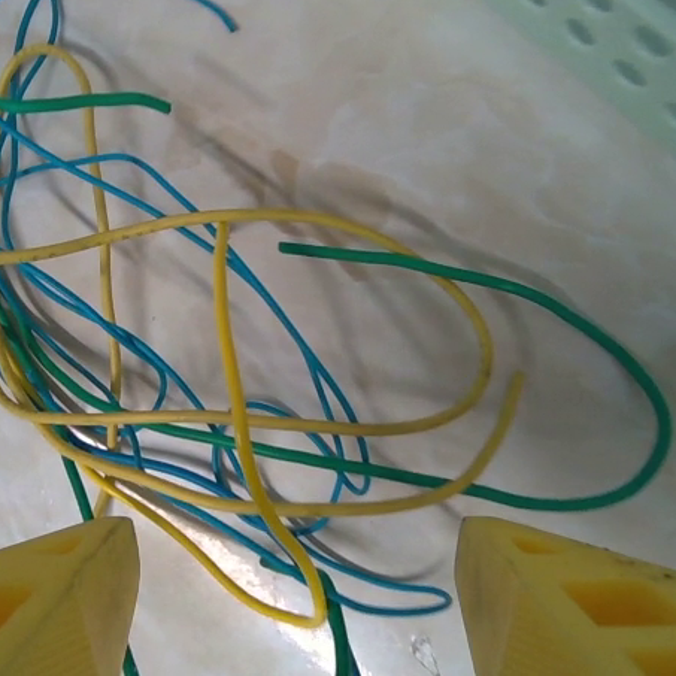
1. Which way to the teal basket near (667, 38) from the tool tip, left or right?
That's right.
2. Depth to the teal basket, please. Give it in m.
It's 0.112 m away.
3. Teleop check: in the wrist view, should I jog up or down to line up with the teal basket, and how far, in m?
A correction of 0.073 m up.
